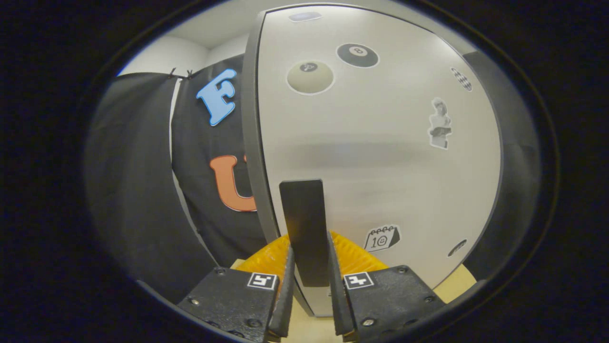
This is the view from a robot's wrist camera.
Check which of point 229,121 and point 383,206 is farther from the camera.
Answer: Point 229,121
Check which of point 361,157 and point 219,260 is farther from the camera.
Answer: Point 219,260
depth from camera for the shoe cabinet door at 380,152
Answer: 13.1 cm
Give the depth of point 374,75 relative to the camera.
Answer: 11.4 cm
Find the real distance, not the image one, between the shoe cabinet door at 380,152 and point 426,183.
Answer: 7.0 cm
